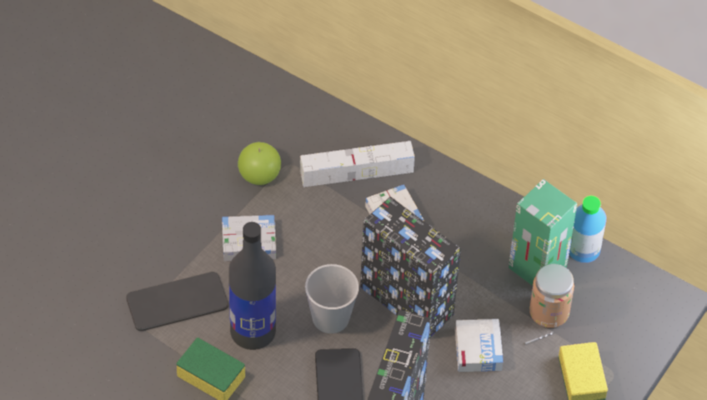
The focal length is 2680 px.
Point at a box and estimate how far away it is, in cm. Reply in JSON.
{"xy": [408, 264], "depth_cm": 434.0}
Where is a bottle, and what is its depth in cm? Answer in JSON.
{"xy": [588, 230], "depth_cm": 448.1}
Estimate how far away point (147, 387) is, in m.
4.398
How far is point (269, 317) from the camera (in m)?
4.383
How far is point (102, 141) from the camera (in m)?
4.679
